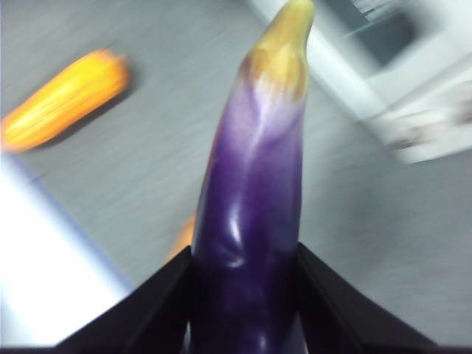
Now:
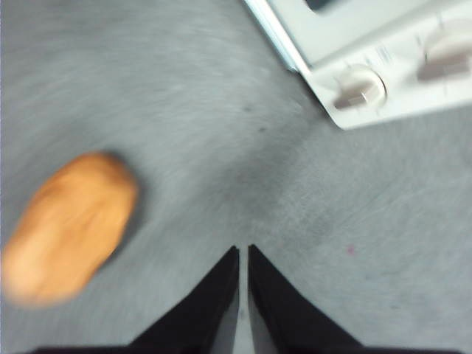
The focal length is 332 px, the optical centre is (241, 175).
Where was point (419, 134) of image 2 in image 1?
out of view
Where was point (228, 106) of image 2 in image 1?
[317, 153]
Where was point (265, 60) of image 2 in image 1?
[347, 113]
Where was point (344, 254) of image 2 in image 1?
[438, 277]
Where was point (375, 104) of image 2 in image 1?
[443, 142]
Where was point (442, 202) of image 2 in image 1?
out of view
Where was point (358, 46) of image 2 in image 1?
[416, 100]
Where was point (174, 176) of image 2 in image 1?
hidden
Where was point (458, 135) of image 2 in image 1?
out of view
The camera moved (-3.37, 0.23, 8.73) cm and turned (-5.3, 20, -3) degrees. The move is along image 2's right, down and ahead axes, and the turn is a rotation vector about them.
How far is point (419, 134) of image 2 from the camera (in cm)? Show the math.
Same point in image 1: out of view, so can't triangulate
Depth by eye ≈ 40.5 cm
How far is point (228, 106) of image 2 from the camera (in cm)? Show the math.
Same point in image 1: (317, 153)
Lens distortion: small
Corrected for the turn = (317, 153) rotated by (5.3, -20, 3) degrees = (202, 123)
Shift in x = 202 - 228 = -26 px
Pixels from centre = 202 - 241 = -39 px
Depth = (focal length * move right - pixels from centre * move ahead) / shift = (332 * (-3.37) - (-39) * 8.73) / (-26) = (-1118.84 - (-340.47)) / (-26) = -778.37 / (-26) = 29.9 cm
